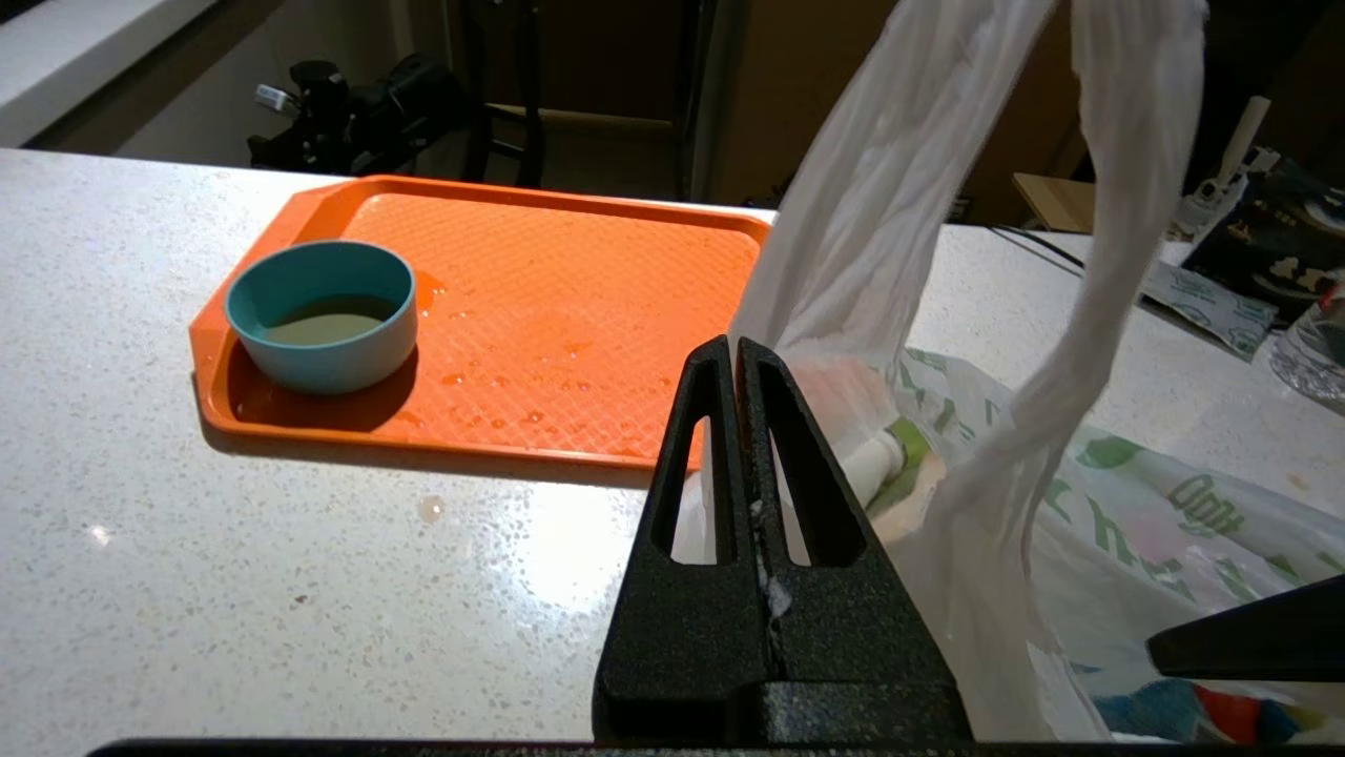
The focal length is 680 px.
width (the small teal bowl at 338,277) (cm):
11
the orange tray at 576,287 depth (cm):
55
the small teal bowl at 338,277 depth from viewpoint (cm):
48
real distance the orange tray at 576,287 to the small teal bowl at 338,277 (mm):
175
